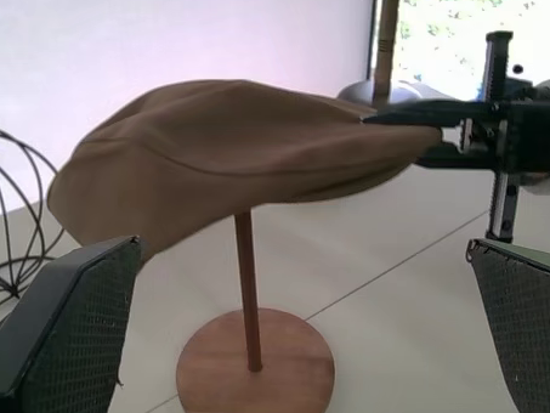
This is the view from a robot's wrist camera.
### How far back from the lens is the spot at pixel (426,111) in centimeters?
Around 27.6 cm.

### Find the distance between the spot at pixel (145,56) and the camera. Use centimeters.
Around 76.0 cm.

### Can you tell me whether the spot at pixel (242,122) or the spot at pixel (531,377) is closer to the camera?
The spot at pixel (531,377).

